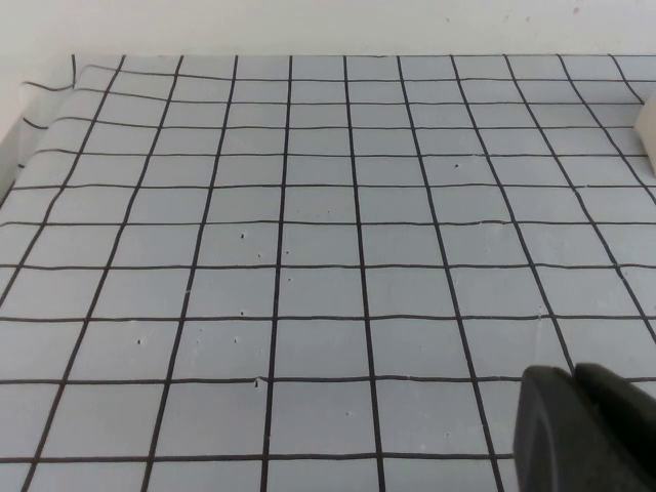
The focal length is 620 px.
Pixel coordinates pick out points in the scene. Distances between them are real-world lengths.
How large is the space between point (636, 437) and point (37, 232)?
1.211 ft

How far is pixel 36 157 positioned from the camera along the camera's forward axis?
1.465 ft

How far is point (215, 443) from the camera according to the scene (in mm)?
272

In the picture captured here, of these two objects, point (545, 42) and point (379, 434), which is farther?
point (545, 42)

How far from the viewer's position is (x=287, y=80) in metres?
0.543

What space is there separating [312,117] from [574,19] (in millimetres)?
266

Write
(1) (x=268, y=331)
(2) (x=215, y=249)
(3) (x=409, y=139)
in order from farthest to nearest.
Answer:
(3) (x=409, y=139)
(2) (x=215, y=249)
(1) (x=268, y=331)

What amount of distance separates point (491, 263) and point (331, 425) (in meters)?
0.145

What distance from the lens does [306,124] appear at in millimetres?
485

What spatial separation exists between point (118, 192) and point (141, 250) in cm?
6.6

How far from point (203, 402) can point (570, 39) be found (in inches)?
19.04

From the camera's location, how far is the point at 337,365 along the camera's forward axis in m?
0.305

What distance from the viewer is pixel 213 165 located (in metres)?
0.440

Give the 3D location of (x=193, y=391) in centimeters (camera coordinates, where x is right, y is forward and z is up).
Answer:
(-6.2, 29.3, -6.5)

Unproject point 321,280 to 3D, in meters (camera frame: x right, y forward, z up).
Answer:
(-0.002, 0.351, -0.015)

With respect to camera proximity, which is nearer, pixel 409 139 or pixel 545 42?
pixel 409 139

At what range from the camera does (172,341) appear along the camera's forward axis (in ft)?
1.037

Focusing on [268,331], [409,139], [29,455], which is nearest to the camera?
[29,455]

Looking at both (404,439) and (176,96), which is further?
(176,96)

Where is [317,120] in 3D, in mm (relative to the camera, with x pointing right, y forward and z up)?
(-5, 491, 106)

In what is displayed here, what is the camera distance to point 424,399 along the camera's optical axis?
0.290 meters

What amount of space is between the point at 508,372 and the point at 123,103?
14.71 inches

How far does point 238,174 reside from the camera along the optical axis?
0.432m
